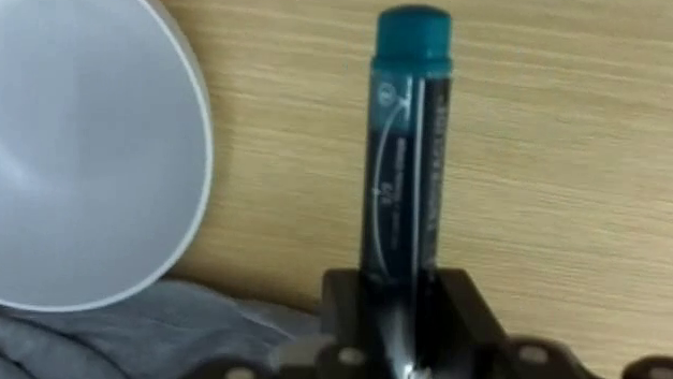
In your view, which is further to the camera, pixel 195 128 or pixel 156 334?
pixel 156 334

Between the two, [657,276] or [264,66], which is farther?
[657,276]

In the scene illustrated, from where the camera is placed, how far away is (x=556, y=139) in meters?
0.380

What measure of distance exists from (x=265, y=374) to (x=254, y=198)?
11.15 inches

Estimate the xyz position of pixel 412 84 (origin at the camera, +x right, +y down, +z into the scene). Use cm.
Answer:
(1.4, -1.9, 15.0)

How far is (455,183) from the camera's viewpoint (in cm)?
39.1

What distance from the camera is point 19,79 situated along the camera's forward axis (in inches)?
14.63

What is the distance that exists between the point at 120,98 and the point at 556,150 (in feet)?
0.681

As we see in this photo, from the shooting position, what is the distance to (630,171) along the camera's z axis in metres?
0.385

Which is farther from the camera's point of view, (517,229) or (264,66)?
(517,229)

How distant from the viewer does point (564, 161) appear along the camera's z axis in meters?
0.384

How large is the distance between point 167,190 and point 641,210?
22.5cm

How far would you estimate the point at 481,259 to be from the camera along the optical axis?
407 mm

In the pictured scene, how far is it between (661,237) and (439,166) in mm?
278

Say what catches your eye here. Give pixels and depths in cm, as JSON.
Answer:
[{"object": "counter", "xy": [653, 191], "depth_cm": 38.9}, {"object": "bowl", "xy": [20, 115], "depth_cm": 38.0}, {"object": "marker", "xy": [405, 158], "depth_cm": 15.2}]

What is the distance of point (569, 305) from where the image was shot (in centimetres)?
41.6

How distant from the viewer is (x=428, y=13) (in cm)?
15.0

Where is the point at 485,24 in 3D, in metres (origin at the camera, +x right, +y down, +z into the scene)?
(0.064, -0.072, 0.359)
